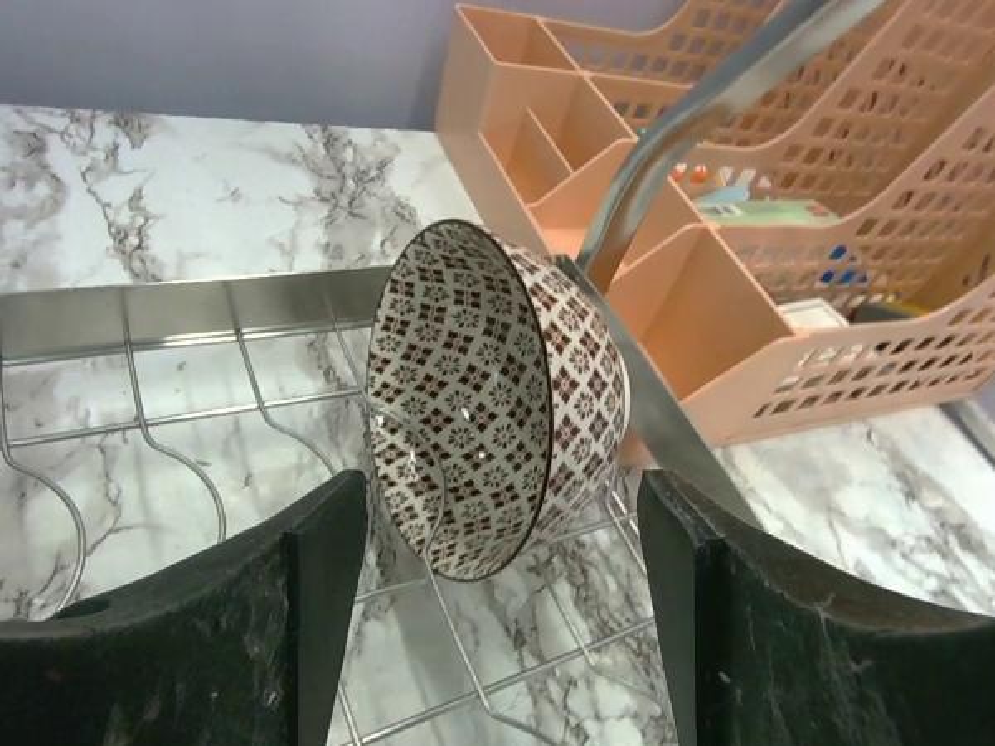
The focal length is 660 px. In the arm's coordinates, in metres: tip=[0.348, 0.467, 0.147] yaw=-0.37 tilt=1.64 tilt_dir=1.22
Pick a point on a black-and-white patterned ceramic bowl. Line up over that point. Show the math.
Black-and-white patterned ceramic bowl: pixel (495, 398)
Where the gripper would land: (411, 683)
Error right in the image ≈ 0.013 m
Error up in the image ≈ 0.093 m
Image right, in the arm's axes = (cos(yaw), sin(yaw)) = (cos(-0.37), sin(-0.37)) = (0.932, -0.362)
Image up, in the arm's axes = (-sin(yaw), cos(yaw)) = (0.362, 0.932)
Move = error right × image right + error up × image up = 0.013 × (0.932, -0.362) + 0.093 × (0.362, 0.932) = (0.046, 0.082) m
Goal = tip + move = (0.348, 0.467) + (0.046, 0.082) = (0.394, 0.549) m
Length of the move = √(0.046² + 0.082²) = 0.094 m
Already lined up (within 0.02 m)? 0.094 ≥ 0.02, so no
